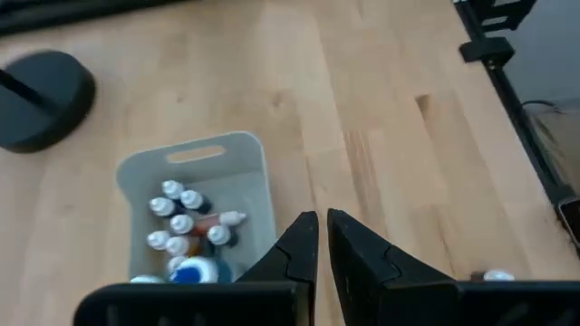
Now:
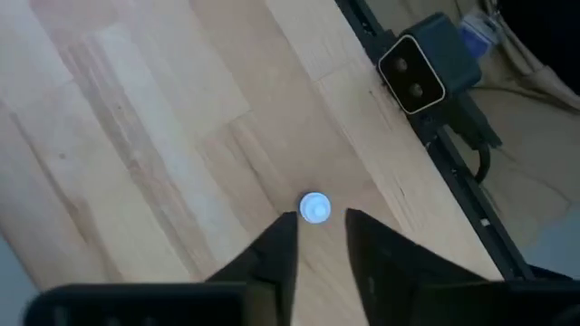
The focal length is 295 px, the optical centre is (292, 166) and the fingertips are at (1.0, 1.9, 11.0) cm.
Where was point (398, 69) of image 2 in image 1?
[579, 212]
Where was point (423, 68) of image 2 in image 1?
out of view
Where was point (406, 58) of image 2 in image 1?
out of view
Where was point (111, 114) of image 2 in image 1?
[361, 176]
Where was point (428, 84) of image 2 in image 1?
out of view
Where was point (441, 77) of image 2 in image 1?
out of view
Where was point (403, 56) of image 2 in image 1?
out of view
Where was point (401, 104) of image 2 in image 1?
[574, 238]
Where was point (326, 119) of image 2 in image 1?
[506, 228]
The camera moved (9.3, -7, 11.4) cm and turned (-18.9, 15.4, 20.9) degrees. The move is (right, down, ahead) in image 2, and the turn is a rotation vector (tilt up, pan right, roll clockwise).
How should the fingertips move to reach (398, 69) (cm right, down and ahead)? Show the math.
Match in image 1: (579, 212)
Lens distortion: too large to triangulate
Depth by eye ≈ 18.3 cm
Right of the camera = (x - centre x) × depth / focal length = (398 - 292) × 18.3 / 295 = 6.6 cm
Down from the camera = (y - centre y) × depth / focal length = (69 - 166) × 18.3 / 295 = -6.0 cm
Offset = (right, down, depth) - fingertips = (6.6, -6.0, 18.3) - (1.0, 1.9, 11.0) = (5.6, -7.9, 7.3) cm
Between the fingers? no
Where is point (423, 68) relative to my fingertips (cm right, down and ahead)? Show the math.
Match in image 1: out of view, so can't triangulate
Depth by eye ≈ 16.4 cm
Right of the camera = (x - centre x) × depth / focal length = (423 - 292) × 16.4 / 295 = 7.3 cm
Down from the camera = (y - centre y) × depth / focal length = (68 - 166) × 16.4 / 295 = -5.4 cm
Offset = (right, down, depth) - fingertips = (7.3, -5.4, 16.4) - (1.0, 1.9, 11.0) = (6.3, -7.3, 5.4) cm
Between the fingers? no
